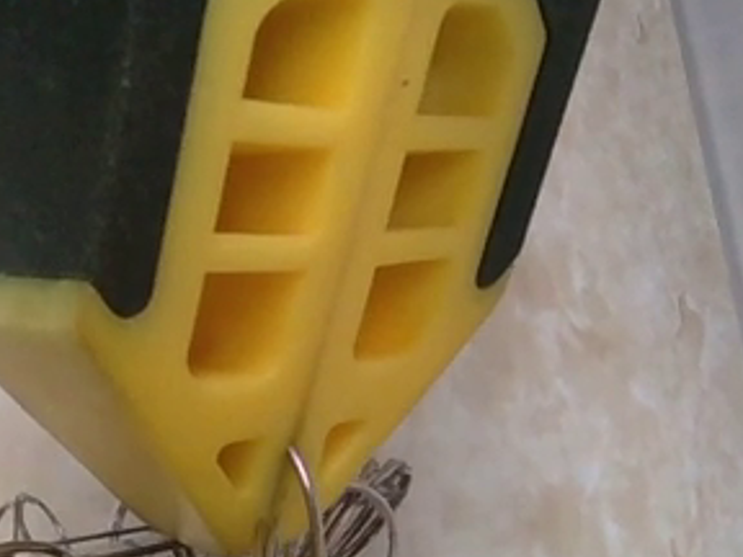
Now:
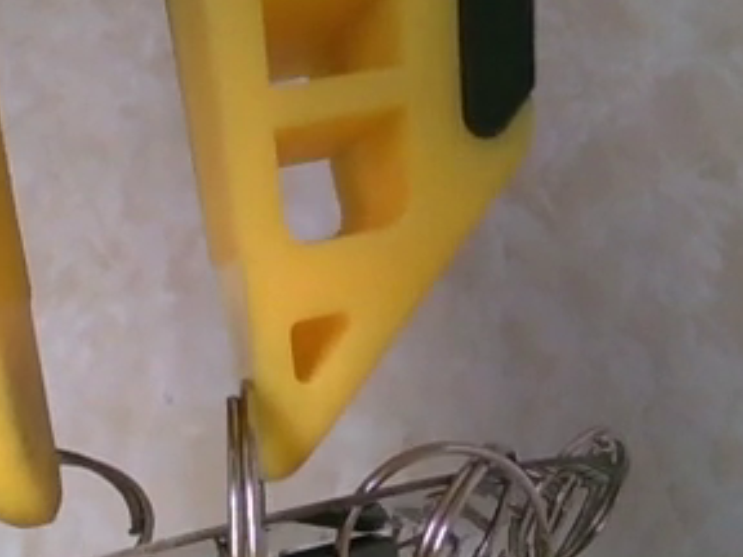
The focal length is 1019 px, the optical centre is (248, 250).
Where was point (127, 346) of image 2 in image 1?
out of view
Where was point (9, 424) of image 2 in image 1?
moved
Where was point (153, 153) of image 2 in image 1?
out of view
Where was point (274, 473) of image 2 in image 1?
moved
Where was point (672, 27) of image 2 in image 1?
hidden
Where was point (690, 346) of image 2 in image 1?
[441, 399]
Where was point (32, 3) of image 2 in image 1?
out of view
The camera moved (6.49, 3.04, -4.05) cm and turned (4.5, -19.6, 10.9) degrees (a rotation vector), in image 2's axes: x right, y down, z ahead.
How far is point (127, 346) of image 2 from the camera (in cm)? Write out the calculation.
Same point in image 1: out of view, so can't triangulate
Depth by eye ~ 42.0 cm
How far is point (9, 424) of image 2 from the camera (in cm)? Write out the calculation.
Same point in image 1: it moved, so can't triangulate
Depth by eye ~ 8.5 cm
